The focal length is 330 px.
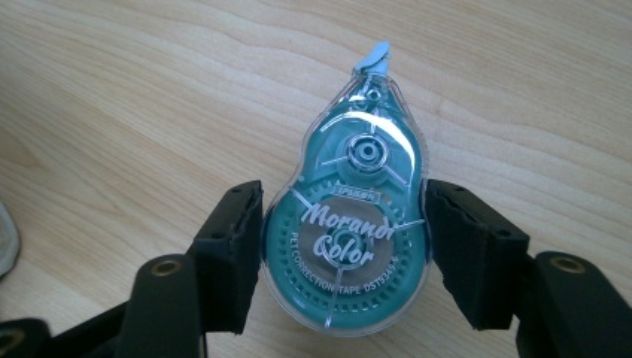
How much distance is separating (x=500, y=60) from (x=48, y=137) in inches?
9.27

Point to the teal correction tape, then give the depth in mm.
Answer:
(346, 224), 83 mm

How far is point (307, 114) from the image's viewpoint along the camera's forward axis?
162 millimetres

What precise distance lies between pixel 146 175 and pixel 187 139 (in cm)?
2.6

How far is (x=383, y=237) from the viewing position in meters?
0.084

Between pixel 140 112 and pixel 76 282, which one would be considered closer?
pixel 76 282

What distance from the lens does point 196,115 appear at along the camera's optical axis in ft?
0.540

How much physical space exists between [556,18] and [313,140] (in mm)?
171

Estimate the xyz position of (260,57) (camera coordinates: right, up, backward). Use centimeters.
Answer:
(-2.9, 6.4, -17.2)

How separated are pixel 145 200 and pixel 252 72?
8.3 cm

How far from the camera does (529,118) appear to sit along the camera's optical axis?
0.517 ft

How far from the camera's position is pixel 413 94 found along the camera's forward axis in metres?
0.163

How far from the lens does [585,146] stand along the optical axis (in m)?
0.153

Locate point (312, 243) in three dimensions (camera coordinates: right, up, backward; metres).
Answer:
(-0.001, -0.017, -0.084)

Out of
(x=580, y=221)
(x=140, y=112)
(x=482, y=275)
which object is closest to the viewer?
(x=482, y=275)

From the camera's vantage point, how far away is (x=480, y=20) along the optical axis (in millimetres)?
172

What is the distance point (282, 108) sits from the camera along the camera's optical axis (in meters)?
0.164

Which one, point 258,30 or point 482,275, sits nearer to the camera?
point 482,275
